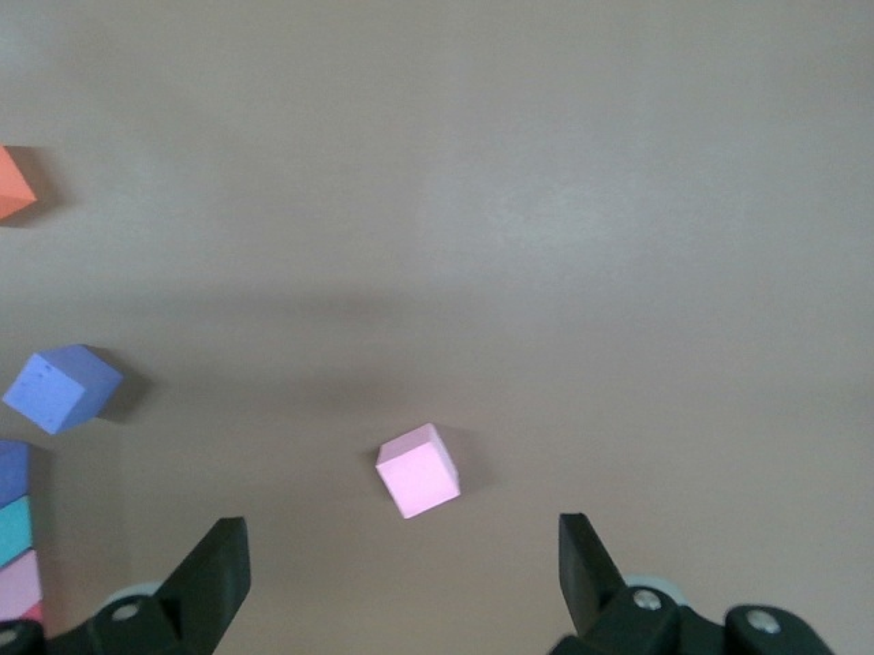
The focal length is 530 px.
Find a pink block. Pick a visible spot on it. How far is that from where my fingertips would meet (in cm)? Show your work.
Where the fingertips would meet: pixel (405, 522), depth ~ 16.4 cm
Pink block: pixel (414, 464), depth ~ 51.2 cm
Forward = object depth - fingertip depth = 51.2 - 16.4 = 34.8 cm
Right of the fingertips ~ -1.4 cm
Down from the fingertips ~ 7.1 cm
Straight-line distance = sqrt(forward**2 + right**2 + down**2) = sqrt(34.8**2 + (-1.4)**2 + 7.1**2) = 35.5 cm
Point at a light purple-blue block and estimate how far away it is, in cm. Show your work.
Location: (64, 385)
Opposite edges: (28, 363), (98, 412)
Size in the image = sqrt((98 - 28)**2 + (412 - 363)**2) = 85 px
Real size ~ 8.3 cm
Depth = focal length * real size / size in the image = 530 * 8.3 / 85 = 51.8 cm
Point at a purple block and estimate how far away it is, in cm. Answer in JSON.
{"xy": [14, 450], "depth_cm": 57.1}
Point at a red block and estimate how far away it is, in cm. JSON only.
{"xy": [17, 194], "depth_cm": 52.2}
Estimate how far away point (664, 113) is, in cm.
52.1
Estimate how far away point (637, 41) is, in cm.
51.3
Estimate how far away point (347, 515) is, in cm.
58.4
